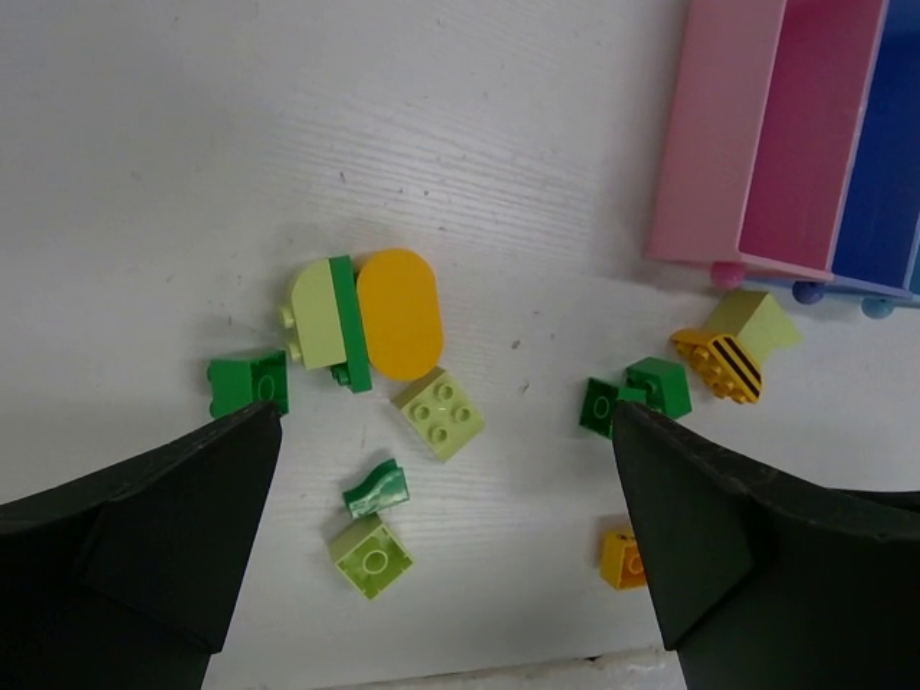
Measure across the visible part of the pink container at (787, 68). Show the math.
True size ≈ 10.0 cm
Opposite edges: (671, 120), (854, 152)
Size in the image = sqrt((854 - 671)^2 + (152 - 120)^2) = 186 px
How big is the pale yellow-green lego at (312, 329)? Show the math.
True size ≈ 4.3 cm
Opposite edges: (302, 272), (319, 367)
Size in the image = sqrt((319 - 302)^2 + (367 - 272)^2) = 97 px
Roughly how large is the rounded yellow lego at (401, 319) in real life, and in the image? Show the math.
True size ≈ 6.3 cm
Opposite edges: (390, 249), (411, 379)
Size in the image = sqrt((411 - 390)^2 + (379 - 249)^2) = 132 px
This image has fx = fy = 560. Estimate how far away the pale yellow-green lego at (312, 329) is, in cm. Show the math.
Distance = focal length * true size / size in the image = 560 * 4.3 / 97 = 24.8 cm
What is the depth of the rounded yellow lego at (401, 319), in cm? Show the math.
Distance = focal length * true size / size in the image = 560 * 6.3 / 132 = 26.7 cm
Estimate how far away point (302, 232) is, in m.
0.273
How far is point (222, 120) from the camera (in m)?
0.252
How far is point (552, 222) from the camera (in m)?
0.324
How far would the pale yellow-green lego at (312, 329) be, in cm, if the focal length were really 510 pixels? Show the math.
Distance = focal length * true size / size in the image = 510 * 4.3 / 97 = 22.6 cm
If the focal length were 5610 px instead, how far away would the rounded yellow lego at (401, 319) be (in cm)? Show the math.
Distance = focal length * true size / size in the image = 5610 * 6.3 / 132 = 267.8 cm
